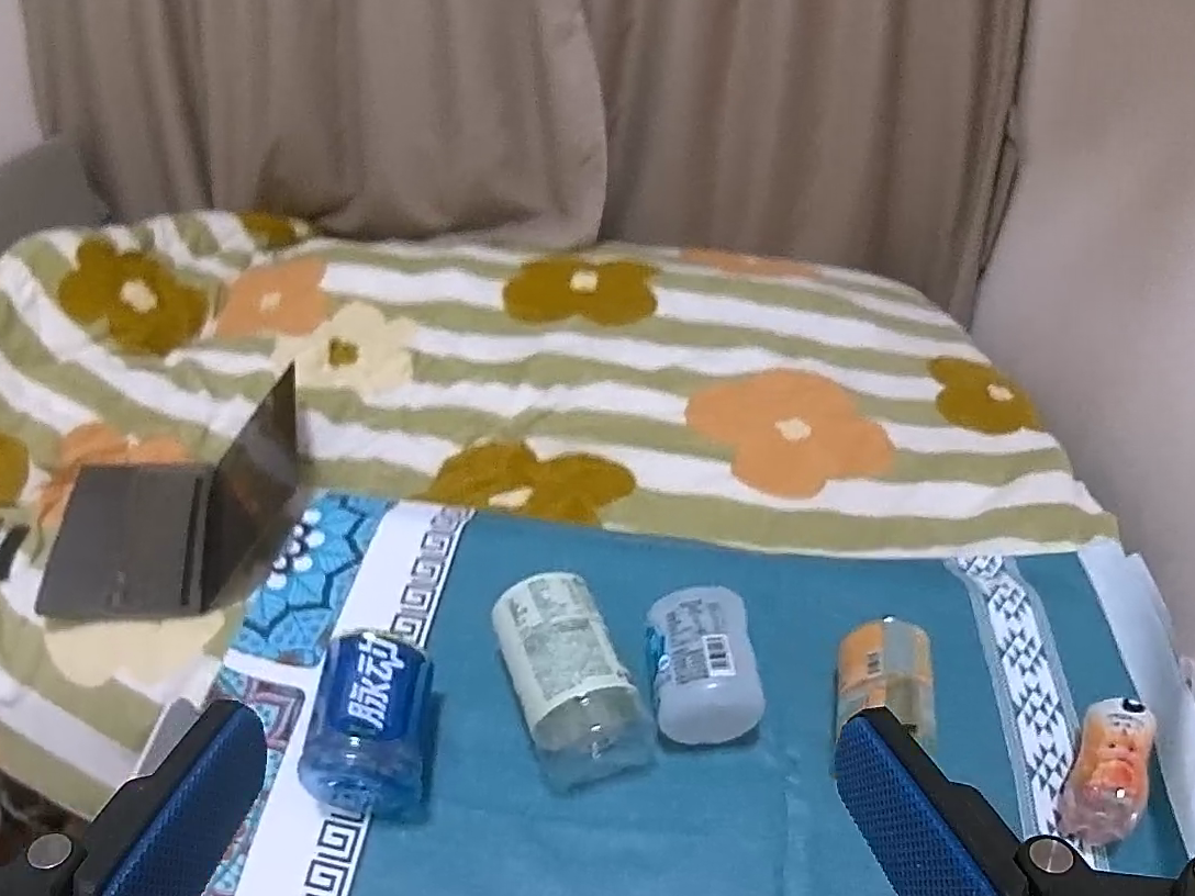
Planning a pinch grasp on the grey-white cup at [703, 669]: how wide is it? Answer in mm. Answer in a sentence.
Measured across, the grey-white cup at [703, 669] comes to 55 millimetres.

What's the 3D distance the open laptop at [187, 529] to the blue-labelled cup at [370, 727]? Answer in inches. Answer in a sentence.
The direct distance between the open laptop at [187, 529] and the blue-labelled cup at [370, 727] works out to 23.2 inches.

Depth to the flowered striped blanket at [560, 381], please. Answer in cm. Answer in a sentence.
The range from the camera to the flowered striped blanket at [560, 381] is 95.3 centimetres.

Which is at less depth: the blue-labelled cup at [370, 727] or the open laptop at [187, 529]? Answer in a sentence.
In this photo, of the blue-labelled cup at [370, 727] and the open laptop at [187, 529], the one closer to the camera is the blue-labelled cup.

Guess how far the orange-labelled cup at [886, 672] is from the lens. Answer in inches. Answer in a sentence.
From the lens, the orange-labelled cup at [886, 672] is about 13.4 inches away.

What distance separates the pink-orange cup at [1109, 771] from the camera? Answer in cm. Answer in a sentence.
The pink-orange cup at [1109, 771] lies at roughly 28.0 centimetres from the camera.

